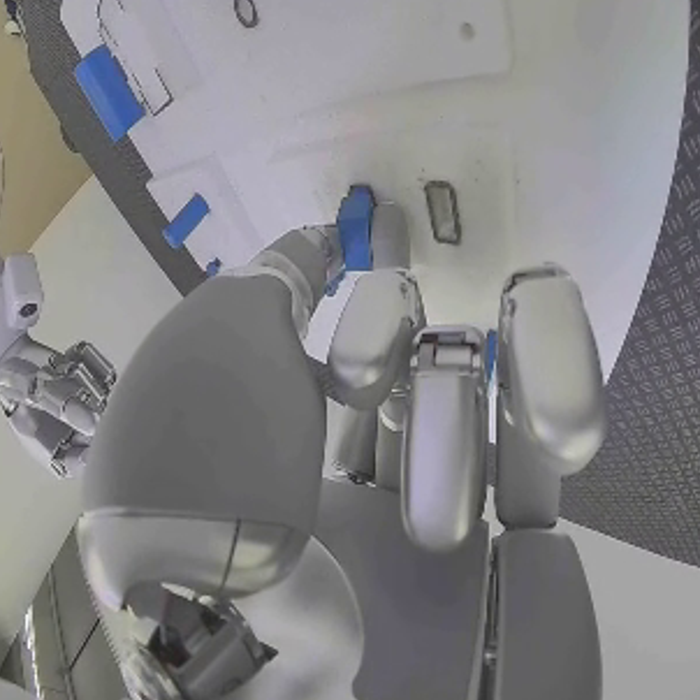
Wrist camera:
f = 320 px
Checking: how far is the surface at (x=332, y=28) from the surface at (x=117, y=300)?
A) 149 cm
B) 351 cm
C) 228 cm
Answer: A)
Estimate depth: the surface at (x=70, y=172).
A) 45 cm
B) 91 cm
Answer: B)
farther from camera: the surface at (x=147, y=1) or the surface at (x=117, y=300)?
A) the surface at (x=147, y=1)
B) the surface at (x=117, y=300)
Answer: B)
Give me the depth of the surface at (x=531, y=149).
A) 4 cm
B) 8 cm
Answer: B)
please estimate depth for the surface at (x=332, y=28)
A) 14 cm
B) 8 cm
Answer: B)
